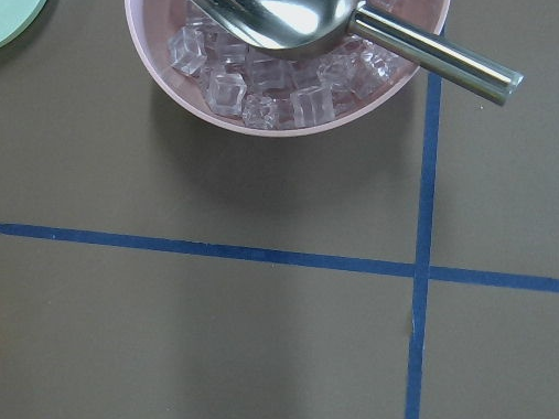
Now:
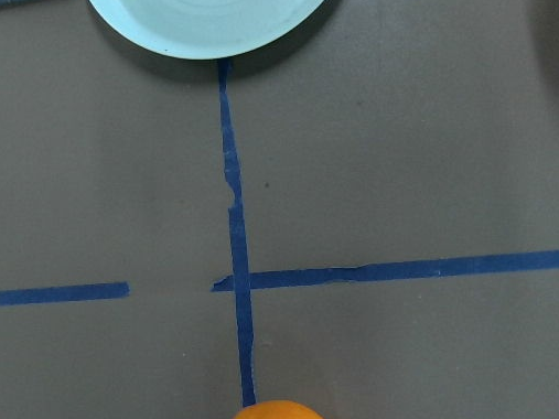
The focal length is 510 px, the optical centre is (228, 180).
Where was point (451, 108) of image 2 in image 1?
[90, 125]
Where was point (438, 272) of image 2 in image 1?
[54, 236]
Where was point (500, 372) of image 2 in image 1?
[75, 309]
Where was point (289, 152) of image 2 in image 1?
out of view
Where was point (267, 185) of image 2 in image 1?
out of view
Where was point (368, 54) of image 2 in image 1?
[48, 76]
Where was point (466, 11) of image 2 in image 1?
[117, 58]
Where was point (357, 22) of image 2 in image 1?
[46, 51]
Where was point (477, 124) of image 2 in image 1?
[103, 139]
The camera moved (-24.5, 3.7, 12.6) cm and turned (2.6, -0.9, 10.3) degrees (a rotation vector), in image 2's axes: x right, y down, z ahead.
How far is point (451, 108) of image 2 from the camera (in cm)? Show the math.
Same point in image 1: (90, 125)
Lens distortion: small
With the camera's turn undone = (90, 125) rotated by (-2.6, 0.9, -10.3) degrees = (93, 173)
Disparity in x = 93 − 451 = -358 px
Pixels from centre = 93 − 228 = -135 px
Depth = (focal length × move right − pixels from centre × move ahead) / disparity = (510 × (-24.5) − (-135) × 12.6) / (-358) = (-12495 − (-1701)) / (-358) = -10794 / (-358) = 30.2 cm
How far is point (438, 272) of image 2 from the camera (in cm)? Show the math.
Same point in image 1: (54, 236)
Lens distortion: small
With the camera's turn undone = (54, 236) rotated by (-2.6, 0.9, -10.3) degrees = (77, 289)
Disparity in x = 77 − 438 = -361 px
Pixels from centre = 77 − 228 = -151 px
Depth = (focal length × move right − pixels from centre × move ahead) / disparity = (510 × (-24.5) − (-151) × 12.6) / (-361) = (-12495 − (-1902.6)) / (-361) = -10592.4 / (-361) = 29.3 cm
